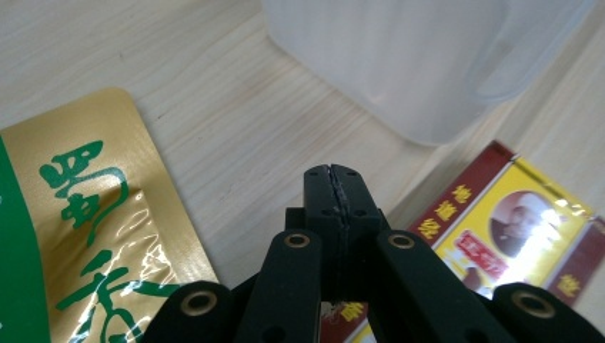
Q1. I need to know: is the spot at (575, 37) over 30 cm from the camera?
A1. Nope.

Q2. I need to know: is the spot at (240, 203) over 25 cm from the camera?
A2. Nope.

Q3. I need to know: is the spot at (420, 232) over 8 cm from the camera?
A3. Yep.

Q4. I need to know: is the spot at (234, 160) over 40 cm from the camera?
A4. Nope.

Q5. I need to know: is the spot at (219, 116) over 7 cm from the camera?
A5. Yep.

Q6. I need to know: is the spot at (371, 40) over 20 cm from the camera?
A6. Nope.

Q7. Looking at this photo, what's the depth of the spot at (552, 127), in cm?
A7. Around 17.2 cm.

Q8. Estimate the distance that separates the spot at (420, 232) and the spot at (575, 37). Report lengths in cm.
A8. Around 19.5 cm.

